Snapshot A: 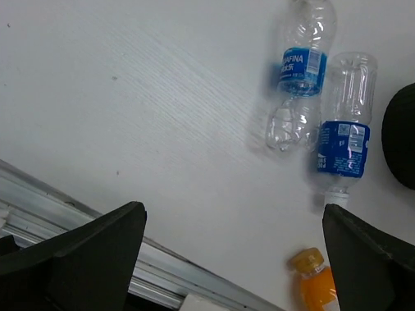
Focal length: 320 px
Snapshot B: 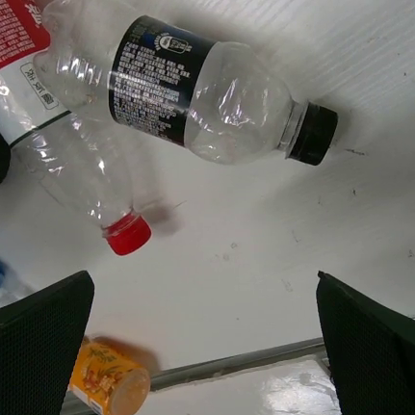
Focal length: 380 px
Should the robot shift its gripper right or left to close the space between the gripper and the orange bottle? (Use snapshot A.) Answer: Right.
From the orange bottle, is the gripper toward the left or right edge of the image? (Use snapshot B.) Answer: Right.
